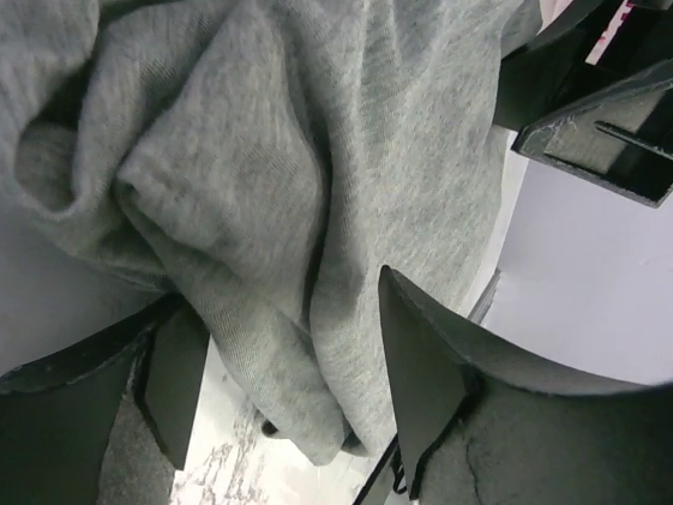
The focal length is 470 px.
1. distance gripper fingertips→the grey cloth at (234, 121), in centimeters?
About 7.2 centimeters from the grey cloth at (234, 121).
